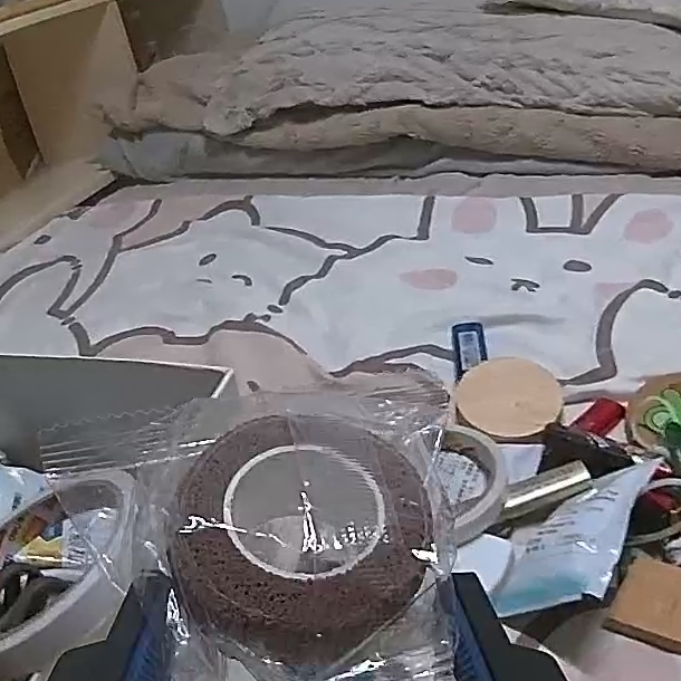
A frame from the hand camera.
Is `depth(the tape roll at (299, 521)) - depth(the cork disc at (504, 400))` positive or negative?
negative
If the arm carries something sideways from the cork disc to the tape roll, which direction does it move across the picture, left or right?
left
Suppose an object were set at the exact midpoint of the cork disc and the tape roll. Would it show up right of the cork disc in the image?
no
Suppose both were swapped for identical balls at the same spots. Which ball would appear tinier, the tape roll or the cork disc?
the cork disc
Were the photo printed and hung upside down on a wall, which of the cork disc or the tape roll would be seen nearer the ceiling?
the tape roll
